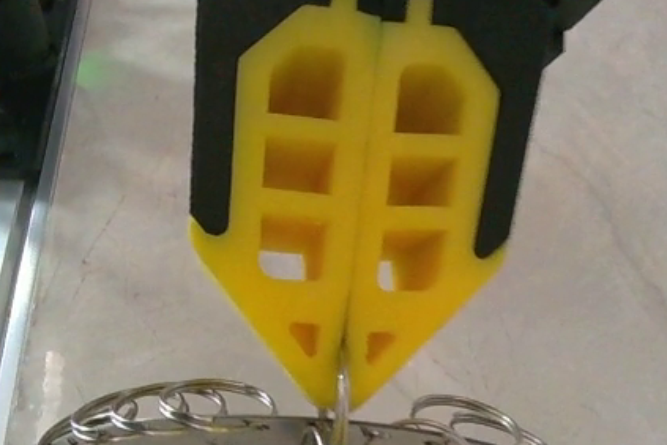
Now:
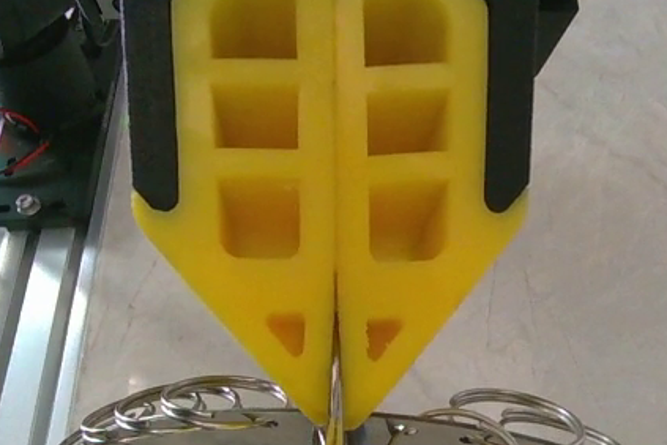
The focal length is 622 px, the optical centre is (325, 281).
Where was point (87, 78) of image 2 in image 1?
[42, 29]
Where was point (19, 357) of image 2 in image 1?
out of view
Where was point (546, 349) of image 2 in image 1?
[481, 321]
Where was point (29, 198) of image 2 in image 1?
out of view
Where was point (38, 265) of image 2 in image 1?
out of view
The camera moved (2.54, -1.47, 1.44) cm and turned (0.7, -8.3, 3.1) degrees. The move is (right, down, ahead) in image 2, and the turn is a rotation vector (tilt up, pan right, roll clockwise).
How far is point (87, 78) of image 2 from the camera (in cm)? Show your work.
Match in image 1: (42, 29)
Lens distortion: small
With the camera's turn undone = (42, 29) rotated by (-0.7, 8.3, -3.1) degrees = (134, 63)
Shift in x = 134 − 87 = 47 px
Pixels from centre = 134 − 325 = -191 px
Depth = (focal length × move right − pixels from centre × move ahead) ÷ shift = (622 × 2.54 − (-191) × 1.44) ÷ 47 = (1579.88 − (-275.04)) ÷ 47 = 1854.92 ÷ 47 = 39.5 cm
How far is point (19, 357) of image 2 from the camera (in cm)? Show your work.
Match in image 1: out of view, so can't triangulate
Depth by eye ≈ 33.5 cm
